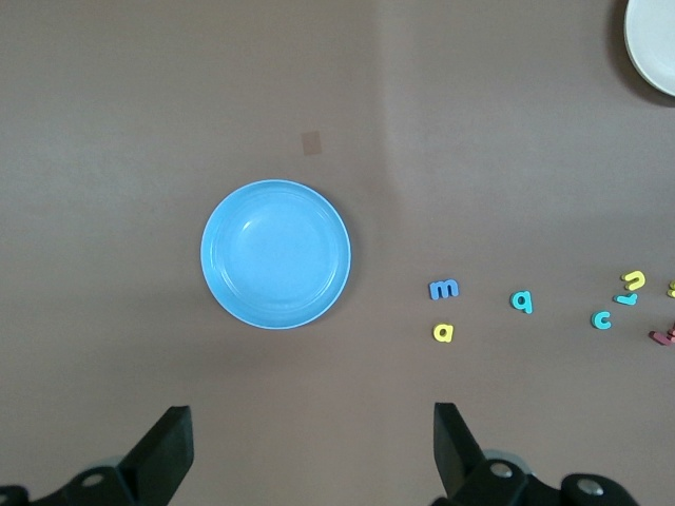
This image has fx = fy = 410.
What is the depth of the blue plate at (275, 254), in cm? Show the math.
True span ≈ 19.9 cm
Edges: (222, 201), (329, 308)
Span in the image = √((329 − 222)² + (308 − 201)²) = 151 px
Depth = focal length × true span / span in the image = 410 × 19.9 / 151 = 54.0 cm
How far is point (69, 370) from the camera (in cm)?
58.8
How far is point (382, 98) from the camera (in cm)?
53.5
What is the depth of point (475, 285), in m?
0.560
